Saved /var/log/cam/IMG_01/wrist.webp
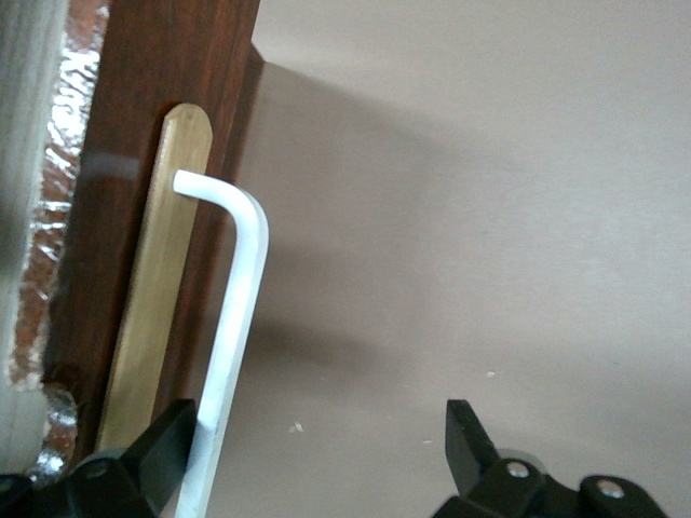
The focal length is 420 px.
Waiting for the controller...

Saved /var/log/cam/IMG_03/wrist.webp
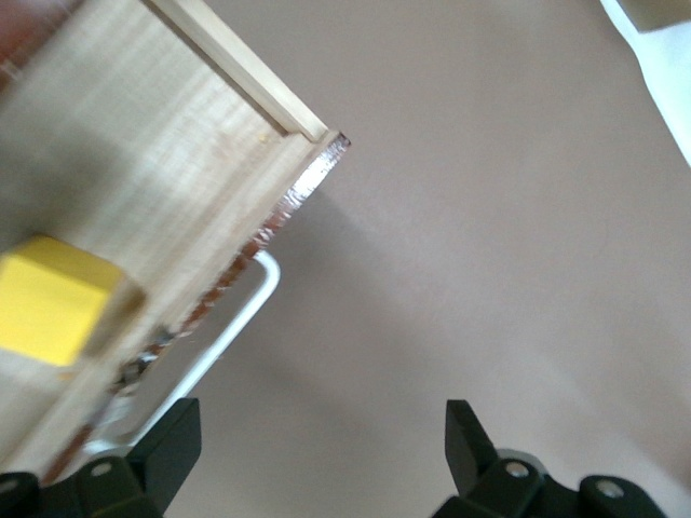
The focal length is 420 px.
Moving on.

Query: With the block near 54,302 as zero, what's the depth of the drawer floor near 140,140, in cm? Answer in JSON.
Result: {"result_cm": 3.4}
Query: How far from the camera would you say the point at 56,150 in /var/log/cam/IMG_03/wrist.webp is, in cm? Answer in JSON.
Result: {"result_cm": 24.3}
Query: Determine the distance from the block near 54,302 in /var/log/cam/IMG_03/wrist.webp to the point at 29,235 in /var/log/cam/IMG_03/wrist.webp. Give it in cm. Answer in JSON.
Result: {"result_cm": 6.1}
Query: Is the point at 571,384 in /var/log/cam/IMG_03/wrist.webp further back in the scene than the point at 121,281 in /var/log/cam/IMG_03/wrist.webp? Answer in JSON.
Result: {"result": true}
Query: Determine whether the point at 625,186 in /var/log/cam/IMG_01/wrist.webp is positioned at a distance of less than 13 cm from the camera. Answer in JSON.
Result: {"result": false}
